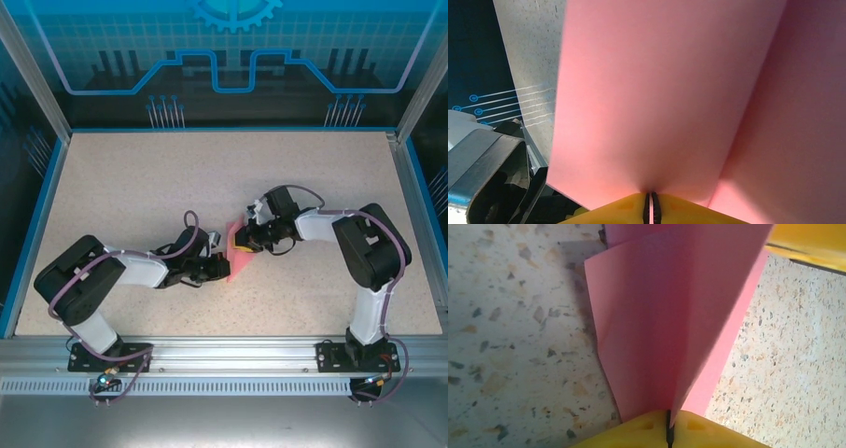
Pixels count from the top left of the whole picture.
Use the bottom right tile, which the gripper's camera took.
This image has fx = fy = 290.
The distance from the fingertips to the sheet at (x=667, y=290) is 0.044m.
